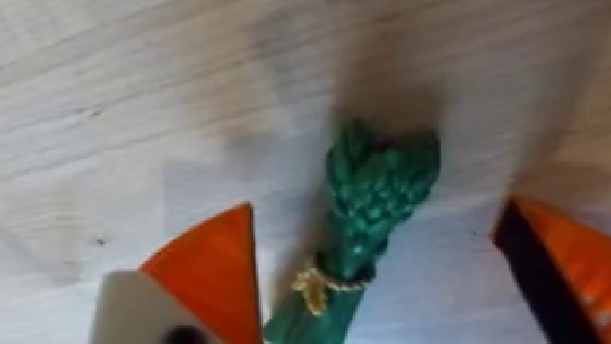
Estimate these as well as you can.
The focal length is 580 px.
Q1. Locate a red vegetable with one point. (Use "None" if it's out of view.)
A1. None

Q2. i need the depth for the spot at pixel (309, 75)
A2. 18.5 cm

